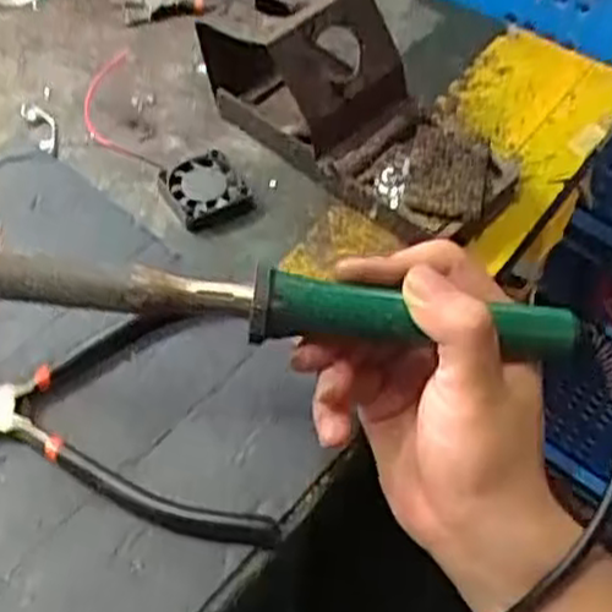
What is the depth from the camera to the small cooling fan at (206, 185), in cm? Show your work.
Opposite edges: (170, 206), (241, 175)
Actual size across the view ≈ 4.2 cm
Apparent size = √((241 − 170)² + (206 − 175)²) = 77 px
Focal length ≈ 890 px
Depth = focal length × actual size ÷ apparent size = 890 × 4.2 ÷ 77 = 48.5 cm
